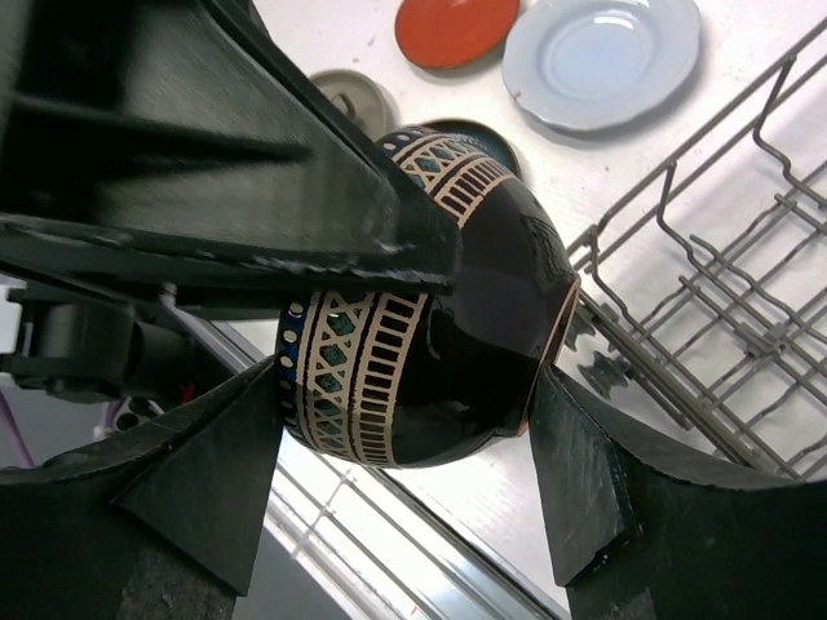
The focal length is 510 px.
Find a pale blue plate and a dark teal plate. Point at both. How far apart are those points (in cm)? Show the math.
Pale blue plate: at (589, 65), depth ≈ 41.9 cm
Dark teal plate: at (489, 136), depth ≈ 41.9 cm
Offset across the image ≈ 10.3 cm
Depth offset = 41.9 - 41.9 = 0.0 cm
Total distance = sqrt(offset across the image^2 + depth offset^2) = sqrt(10.3^2 + 0.0^2) = 10.3 cm
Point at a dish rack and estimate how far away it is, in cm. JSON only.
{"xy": [728, 304], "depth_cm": 33.5}
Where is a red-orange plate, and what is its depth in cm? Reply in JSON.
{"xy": [441, 32], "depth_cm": 46.5}
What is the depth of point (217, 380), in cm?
45.2
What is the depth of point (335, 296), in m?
0.12
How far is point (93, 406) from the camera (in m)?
0.51
